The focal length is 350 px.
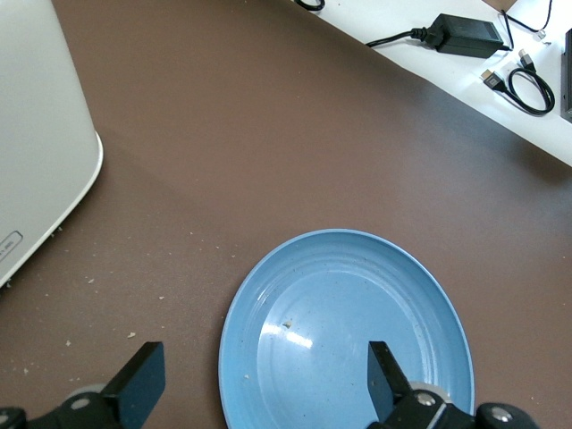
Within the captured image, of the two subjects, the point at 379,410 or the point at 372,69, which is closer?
the point at 379,410

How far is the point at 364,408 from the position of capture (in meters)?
0.254

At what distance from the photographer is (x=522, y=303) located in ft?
1.160

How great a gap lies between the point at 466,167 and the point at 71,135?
0.397 m

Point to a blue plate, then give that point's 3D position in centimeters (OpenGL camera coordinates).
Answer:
[349,331], at (4.8, -9.0, -27.5)

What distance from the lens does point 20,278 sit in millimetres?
224

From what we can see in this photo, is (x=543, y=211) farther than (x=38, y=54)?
Yes

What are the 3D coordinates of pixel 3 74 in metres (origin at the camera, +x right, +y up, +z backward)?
(-0.113, 0.057, -0.136)

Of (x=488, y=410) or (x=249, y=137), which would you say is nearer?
(x=488, y=410)

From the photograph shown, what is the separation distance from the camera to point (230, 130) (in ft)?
1.062

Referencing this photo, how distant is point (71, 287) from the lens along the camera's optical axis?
0.232 m

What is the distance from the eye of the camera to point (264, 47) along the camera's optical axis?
381 millimetres

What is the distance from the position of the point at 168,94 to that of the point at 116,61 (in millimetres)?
55

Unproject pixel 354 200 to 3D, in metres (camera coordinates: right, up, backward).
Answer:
(0.063, 0.017, -0.337)

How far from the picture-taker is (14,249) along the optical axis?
0.198 meters

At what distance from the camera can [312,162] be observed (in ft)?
1.113

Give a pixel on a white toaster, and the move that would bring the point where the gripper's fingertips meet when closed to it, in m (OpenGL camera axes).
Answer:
[35, 134], offset (-0.114, 0.103, -0.003)

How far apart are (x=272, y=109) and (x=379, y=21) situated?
0.254 meters

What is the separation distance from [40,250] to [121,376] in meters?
0.164
